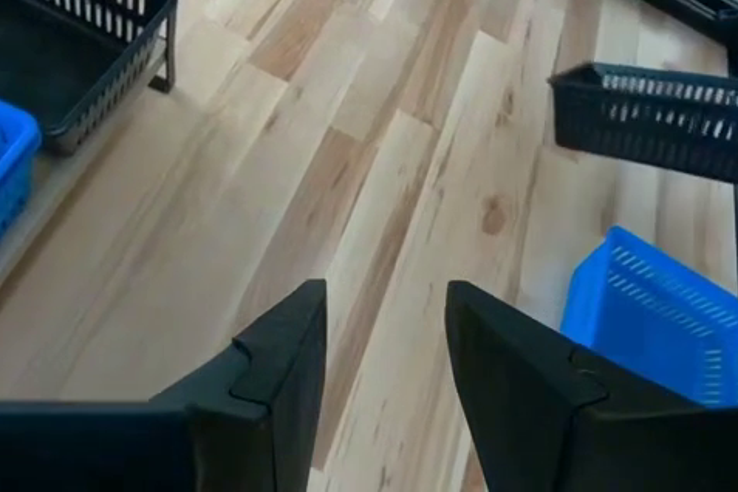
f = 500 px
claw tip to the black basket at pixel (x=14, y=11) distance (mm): 344
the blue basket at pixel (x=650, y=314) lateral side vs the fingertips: right
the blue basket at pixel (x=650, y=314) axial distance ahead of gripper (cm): 26
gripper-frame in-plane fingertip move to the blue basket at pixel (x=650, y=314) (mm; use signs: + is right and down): 238, 160
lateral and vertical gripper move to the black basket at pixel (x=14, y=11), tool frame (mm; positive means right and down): -227, -72
